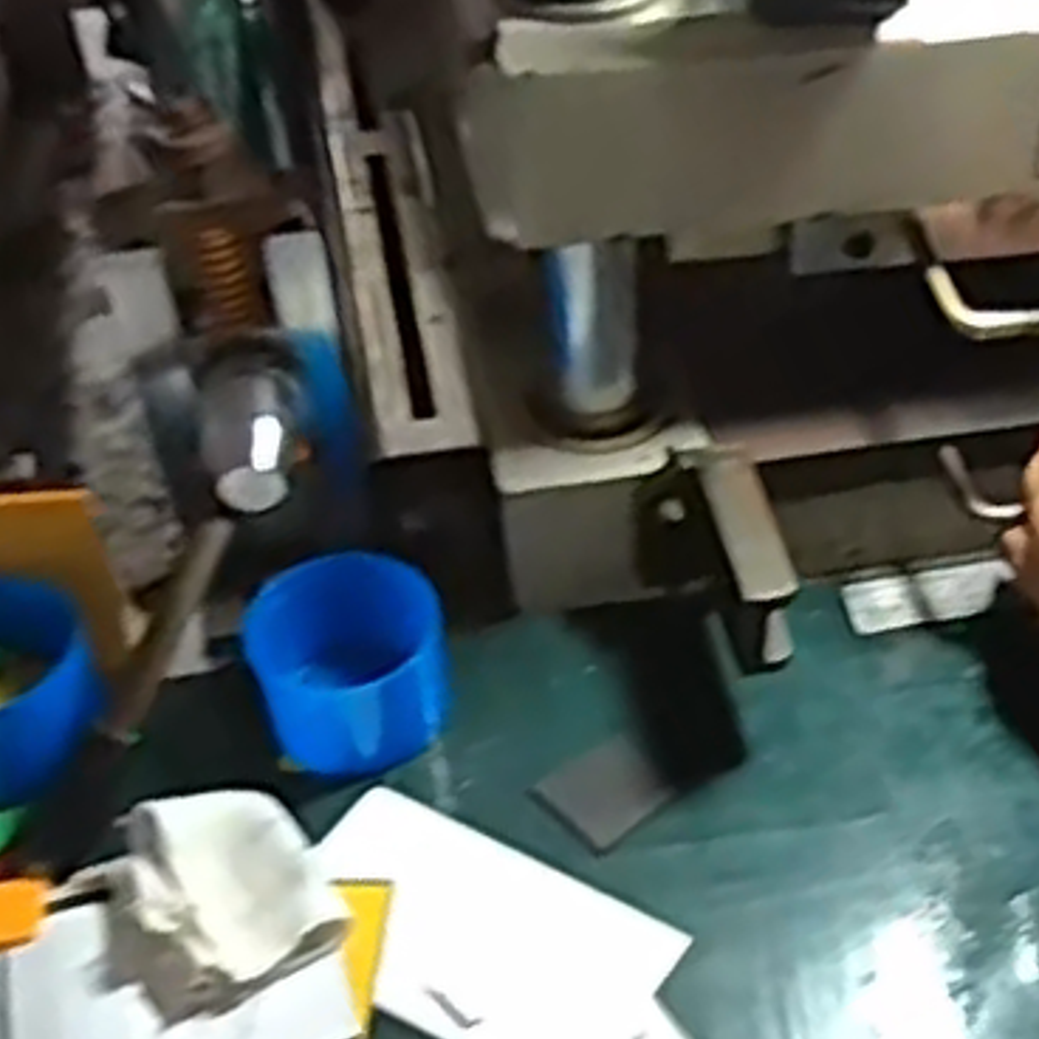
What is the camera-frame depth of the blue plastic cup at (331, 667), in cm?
59.4
